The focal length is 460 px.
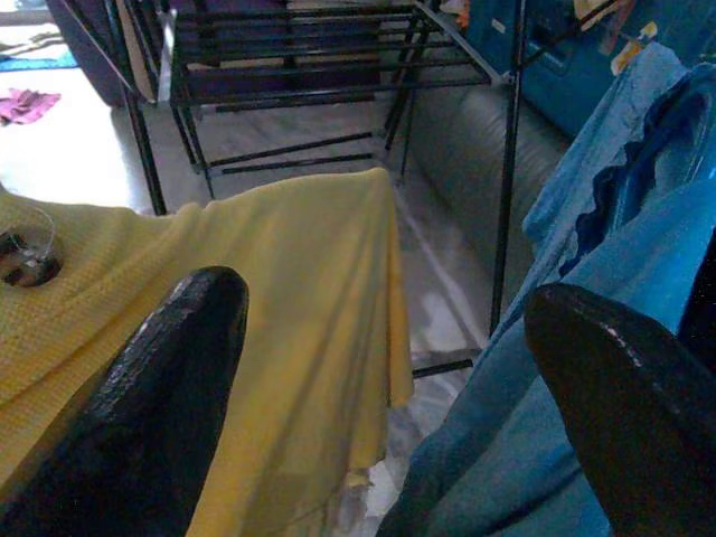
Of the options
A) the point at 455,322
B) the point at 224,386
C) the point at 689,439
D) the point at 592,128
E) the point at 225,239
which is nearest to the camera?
the point at 689,439

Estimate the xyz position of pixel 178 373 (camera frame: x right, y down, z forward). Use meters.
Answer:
(-0.028, 0.015, 0.066)

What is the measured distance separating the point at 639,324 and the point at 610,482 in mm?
27

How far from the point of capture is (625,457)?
72 mm

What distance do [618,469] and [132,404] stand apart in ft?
0.244

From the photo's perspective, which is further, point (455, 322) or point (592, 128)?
point (455, 322)

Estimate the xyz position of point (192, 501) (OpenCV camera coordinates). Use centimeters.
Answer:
(-2.9, 3.9, 7.6)

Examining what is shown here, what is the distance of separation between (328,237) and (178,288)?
0.624ft

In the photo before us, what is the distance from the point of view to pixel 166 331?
0.231 ft

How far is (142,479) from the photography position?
0.196ft

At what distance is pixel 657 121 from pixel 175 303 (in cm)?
24.5

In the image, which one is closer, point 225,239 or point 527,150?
point 225,239

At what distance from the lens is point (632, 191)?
0.241m

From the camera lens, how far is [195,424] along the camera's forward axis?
0.073m

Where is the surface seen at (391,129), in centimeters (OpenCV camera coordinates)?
(6.5, -37.5, 123.9)

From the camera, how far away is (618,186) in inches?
9.71

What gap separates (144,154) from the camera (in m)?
0.589

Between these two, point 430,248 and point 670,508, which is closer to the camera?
point 670,508

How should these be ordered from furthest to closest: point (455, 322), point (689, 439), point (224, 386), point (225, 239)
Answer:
point (455, 322) > point (225, 239) > point (224, 386) > point (689, 439)

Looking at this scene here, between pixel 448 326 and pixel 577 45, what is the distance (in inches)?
21.68

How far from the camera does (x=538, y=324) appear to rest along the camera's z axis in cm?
9.8

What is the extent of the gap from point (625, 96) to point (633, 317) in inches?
9.86

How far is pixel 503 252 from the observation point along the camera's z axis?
31.57 inches
